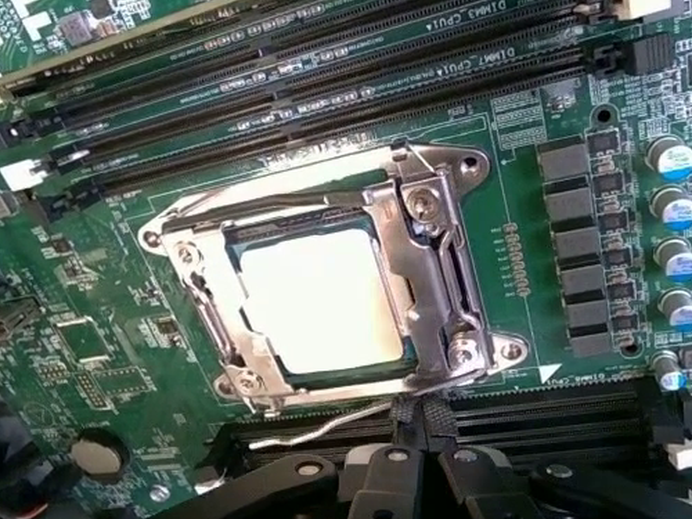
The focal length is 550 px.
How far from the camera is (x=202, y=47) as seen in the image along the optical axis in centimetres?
13.4

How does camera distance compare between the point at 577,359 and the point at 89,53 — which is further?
the point at 577,359

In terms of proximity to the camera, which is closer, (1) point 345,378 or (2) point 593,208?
(2) point 593,208

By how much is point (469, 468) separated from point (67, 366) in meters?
0.157

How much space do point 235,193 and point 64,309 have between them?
81mm

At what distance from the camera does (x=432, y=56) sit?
4.80 inches

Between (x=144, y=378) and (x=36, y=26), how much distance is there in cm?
11.3

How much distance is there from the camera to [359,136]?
0.135 m

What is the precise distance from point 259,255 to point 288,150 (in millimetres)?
30

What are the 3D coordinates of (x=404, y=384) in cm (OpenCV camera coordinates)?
(1.8, 3.7, 16.3)

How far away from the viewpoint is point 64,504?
0.247 meters

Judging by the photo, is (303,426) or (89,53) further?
(303,426)

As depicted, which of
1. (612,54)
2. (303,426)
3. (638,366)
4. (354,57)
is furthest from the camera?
(303,426)

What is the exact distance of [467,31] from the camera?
0.117 meters

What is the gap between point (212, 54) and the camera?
0.133 meters

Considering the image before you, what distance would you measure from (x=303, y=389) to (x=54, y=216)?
8.5 cm

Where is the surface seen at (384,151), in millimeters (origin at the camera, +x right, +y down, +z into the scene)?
(10, -27, 135)

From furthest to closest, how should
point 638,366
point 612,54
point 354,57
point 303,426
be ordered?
point 303,426 → point 638,366 → point 354,57 → point 612,54

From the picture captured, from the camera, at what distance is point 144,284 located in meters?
0.173

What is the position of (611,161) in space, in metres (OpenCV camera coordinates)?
(0.063, -0.023, 0.125)

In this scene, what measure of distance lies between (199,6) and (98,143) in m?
0.047

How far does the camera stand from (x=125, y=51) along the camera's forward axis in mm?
138

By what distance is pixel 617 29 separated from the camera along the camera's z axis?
0.367 ft
